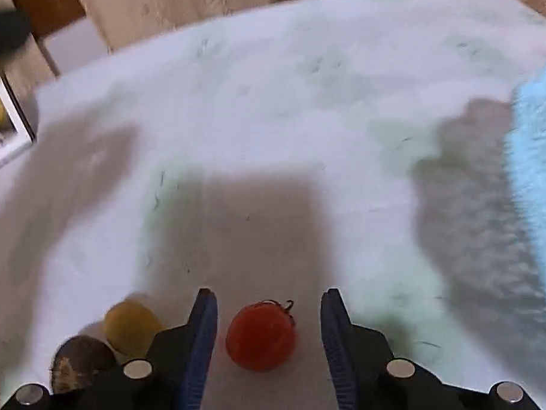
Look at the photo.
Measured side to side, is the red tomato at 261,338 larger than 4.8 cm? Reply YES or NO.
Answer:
NO
